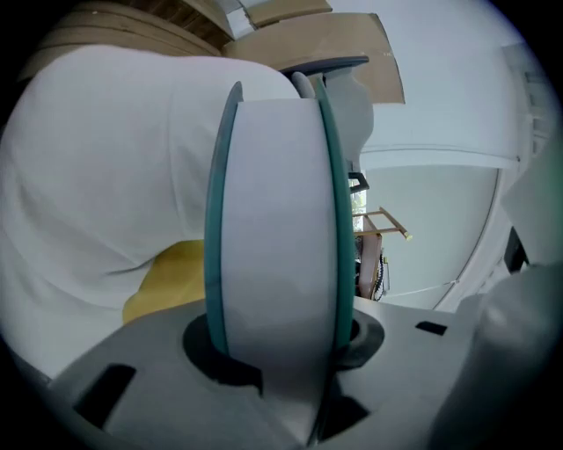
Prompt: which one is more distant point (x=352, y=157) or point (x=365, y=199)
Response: point (x=365, y=199)

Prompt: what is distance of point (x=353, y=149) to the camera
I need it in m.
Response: 0.607

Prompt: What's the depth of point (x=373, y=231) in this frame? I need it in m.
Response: 0.574

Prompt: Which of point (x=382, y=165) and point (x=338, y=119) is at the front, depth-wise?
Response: point (x=338, y=119)

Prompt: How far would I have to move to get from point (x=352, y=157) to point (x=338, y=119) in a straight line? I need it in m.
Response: 0.212

